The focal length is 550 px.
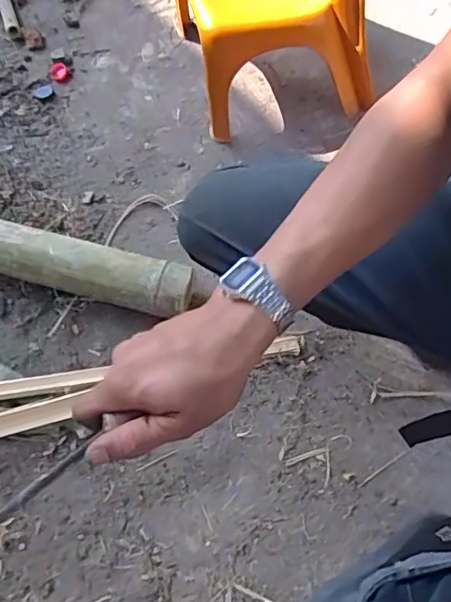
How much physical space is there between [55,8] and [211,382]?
1.05 meters

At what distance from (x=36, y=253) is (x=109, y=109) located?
344 millimetres

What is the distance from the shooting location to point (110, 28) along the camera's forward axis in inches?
42.62

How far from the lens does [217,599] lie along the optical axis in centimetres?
72.2

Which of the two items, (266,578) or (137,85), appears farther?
(137,85)

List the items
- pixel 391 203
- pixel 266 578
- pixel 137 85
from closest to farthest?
pixel 391 203 → pixel 266 578 → pixel 137 85

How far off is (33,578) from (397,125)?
0.70m

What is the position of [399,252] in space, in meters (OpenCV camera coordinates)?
(0.165, -0.047, 0.500)

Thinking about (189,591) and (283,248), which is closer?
(283,248)

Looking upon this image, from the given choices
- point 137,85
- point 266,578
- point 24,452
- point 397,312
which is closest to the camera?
point 397,312

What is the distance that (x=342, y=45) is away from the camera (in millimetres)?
872

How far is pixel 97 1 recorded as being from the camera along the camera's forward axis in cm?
111.8

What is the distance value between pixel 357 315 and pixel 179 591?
1.416ft

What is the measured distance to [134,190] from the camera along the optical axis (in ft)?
3.07

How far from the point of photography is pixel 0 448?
81.5 centimetres

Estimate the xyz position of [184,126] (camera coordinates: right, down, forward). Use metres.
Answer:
(-0.073, -0.321, 0.991)

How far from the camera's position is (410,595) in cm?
56.2

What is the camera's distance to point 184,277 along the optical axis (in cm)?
78.7

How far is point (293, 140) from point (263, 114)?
0.08m

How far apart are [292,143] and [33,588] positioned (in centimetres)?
75.2

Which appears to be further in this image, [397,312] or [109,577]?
[109,577]

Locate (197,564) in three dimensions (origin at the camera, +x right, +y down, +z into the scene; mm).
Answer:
(-31, 331, 739)

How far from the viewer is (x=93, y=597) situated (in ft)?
2.43
